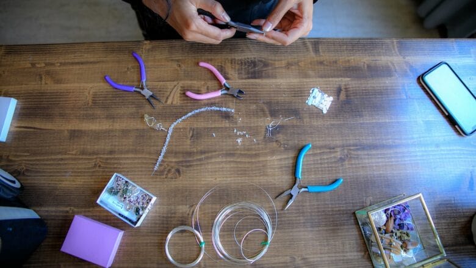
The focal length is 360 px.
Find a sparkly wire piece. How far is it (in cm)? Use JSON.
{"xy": [180, 120], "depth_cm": 71.4}
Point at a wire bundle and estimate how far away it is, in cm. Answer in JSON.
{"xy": [243, 214], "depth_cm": 67.8}
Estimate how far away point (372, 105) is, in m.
0.732
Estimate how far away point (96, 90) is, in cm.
73.2
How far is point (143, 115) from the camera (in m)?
0.717
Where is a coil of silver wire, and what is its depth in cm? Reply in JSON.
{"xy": [226, 217], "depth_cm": 67.6}
